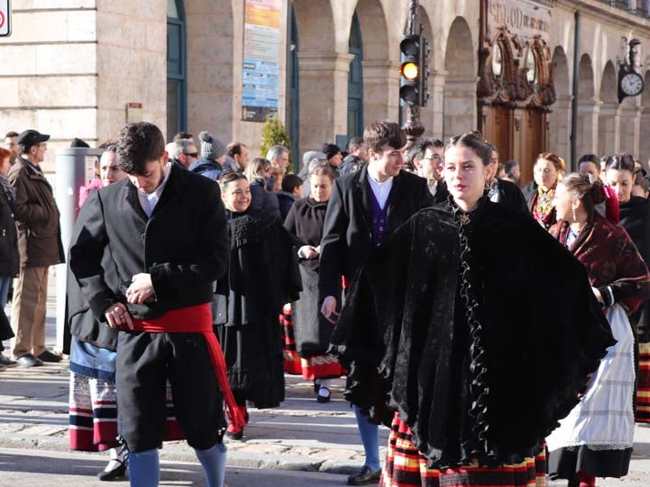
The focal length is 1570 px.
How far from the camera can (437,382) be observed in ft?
19.6

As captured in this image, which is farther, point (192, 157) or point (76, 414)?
point (192, 157)

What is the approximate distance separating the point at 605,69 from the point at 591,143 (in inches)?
128

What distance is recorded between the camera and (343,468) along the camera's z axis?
29.4ft

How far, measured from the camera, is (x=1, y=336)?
707 centimetres

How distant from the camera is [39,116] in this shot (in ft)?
61.2

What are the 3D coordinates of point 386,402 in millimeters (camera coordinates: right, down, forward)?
(244, 628, 6205)

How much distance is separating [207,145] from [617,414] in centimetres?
654

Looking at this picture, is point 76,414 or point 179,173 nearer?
point 179,173

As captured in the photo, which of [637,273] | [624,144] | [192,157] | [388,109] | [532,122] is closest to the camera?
[637,273]

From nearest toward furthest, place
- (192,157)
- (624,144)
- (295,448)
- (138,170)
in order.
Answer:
1. (138,170)
2. (295,448)
3. (192,157)
4. (624,144)

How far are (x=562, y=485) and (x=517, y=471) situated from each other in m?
2.89

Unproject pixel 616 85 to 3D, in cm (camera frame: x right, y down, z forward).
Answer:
(824, -448, 4515)

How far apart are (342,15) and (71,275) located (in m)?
18.4

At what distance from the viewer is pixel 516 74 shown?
35.2m

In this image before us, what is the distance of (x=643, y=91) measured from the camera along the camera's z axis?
160ft

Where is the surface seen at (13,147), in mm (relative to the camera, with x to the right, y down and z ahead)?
(-3185, -990, 15985)

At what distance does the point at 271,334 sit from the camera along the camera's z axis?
9.73 m

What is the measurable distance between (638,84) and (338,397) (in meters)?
33.0

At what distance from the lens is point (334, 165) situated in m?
15.6

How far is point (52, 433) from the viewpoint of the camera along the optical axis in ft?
32.2

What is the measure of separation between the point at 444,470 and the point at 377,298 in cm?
74

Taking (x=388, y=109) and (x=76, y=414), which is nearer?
(x=76, y=414)
